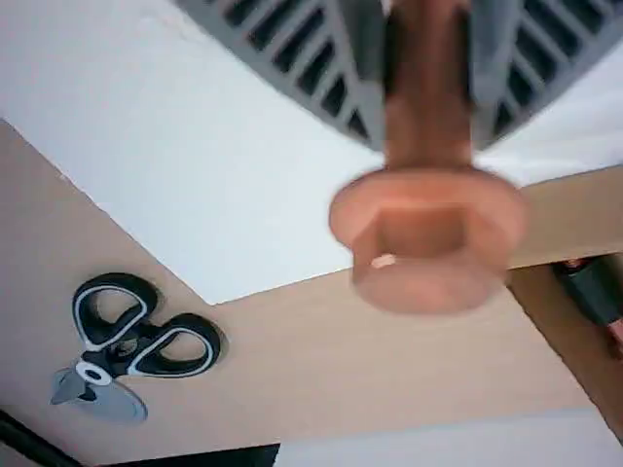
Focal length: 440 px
**I'm checking: the spot at (567, 51) further than 10 centimetres from the camera? (Y/N)**
N.

**Say the depth of the spot at (538, 64). I need it in cm. Number only.**
6.8

**Say the depth of the spot at (357, 126). I need it in cm. Number only.**
8.3

